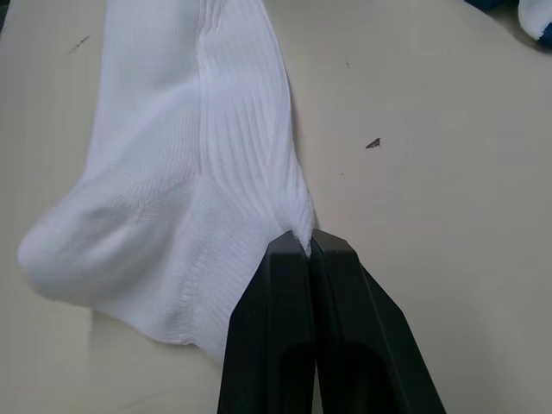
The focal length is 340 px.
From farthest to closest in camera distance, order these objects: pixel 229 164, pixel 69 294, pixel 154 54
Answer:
pixel 154 54 → pixel 229 164 → pixel 69 294

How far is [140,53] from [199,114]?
0.156ft

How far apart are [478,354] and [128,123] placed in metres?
0.137

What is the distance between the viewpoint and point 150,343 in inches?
3.81

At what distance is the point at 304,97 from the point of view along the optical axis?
134 mm

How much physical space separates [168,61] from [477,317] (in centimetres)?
14.4

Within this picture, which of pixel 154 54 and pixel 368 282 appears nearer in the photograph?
pixel 368 282

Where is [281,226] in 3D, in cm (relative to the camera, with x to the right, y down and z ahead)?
(0.2, 0.6, 10.0)

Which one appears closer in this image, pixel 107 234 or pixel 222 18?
pixel 107 234

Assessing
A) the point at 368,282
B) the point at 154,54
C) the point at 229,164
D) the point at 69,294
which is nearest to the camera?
the point at 368,282

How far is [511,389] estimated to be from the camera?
0.087 meters

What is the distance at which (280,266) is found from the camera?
72 millimetres

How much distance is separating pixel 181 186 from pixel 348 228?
0.175ft

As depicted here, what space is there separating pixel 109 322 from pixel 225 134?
0.227 ft

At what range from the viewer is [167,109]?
0.126 metres

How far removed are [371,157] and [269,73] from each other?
0.173 feet

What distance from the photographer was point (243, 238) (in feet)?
0.325

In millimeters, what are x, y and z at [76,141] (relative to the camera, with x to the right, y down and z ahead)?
(-82, -27, 138)

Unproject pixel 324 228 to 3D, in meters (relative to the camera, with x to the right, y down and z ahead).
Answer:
(0.015, 0.007, 0.104)

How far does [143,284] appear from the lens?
0.097 m

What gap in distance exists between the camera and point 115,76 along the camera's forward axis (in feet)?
0.464

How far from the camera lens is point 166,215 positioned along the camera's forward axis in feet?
0.330

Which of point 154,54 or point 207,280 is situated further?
point 154,54
